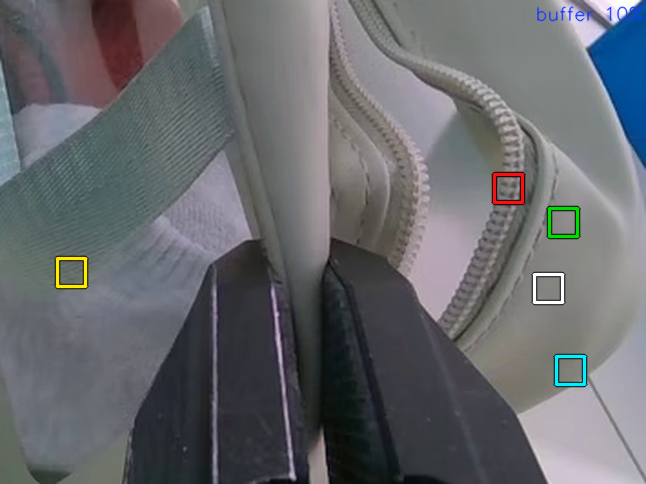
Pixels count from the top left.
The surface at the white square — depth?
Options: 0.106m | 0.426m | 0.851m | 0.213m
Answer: 0.106m
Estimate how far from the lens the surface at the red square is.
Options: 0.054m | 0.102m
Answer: 0.102m
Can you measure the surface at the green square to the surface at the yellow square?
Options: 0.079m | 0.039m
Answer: 0.079m
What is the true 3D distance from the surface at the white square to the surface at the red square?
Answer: 0.016m
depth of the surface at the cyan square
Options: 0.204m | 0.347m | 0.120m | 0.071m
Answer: 0.120m
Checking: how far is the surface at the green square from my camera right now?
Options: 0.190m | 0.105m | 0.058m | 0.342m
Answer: 0.105m
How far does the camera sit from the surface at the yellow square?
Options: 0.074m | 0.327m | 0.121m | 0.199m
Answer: 0.121m
